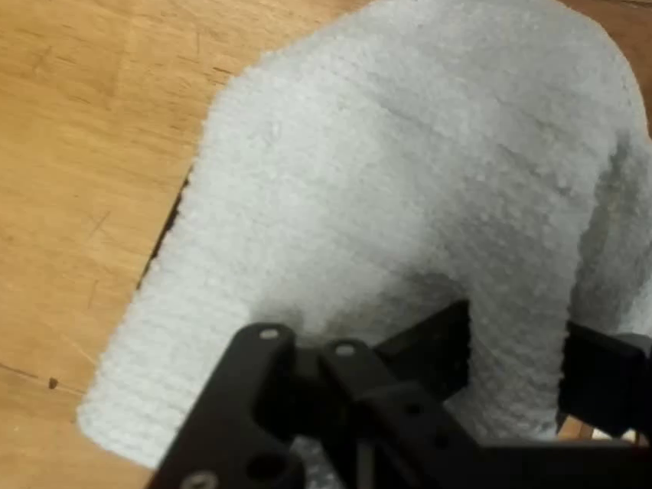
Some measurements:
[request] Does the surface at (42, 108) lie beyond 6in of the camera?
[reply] yes
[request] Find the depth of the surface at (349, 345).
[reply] 4.9in
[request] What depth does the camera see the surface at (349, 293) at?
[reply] 5.6in
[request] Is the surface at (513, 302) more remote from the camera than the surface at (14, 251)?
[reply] no
